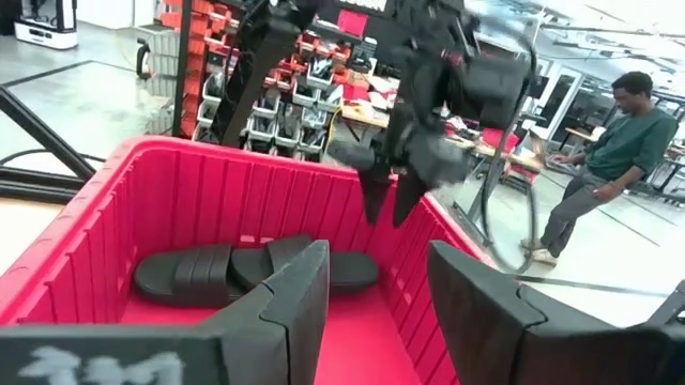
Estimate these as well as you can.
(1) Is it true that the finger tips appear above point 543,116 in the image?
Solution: No.
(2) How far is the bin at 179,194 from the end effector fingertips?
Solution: 43.1 centimetres.
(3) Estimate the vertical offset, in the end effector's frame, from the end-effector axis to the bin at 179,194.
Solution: Down by 11.0 centimetres.
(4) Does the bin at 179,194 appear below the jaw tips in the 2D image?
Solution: No.
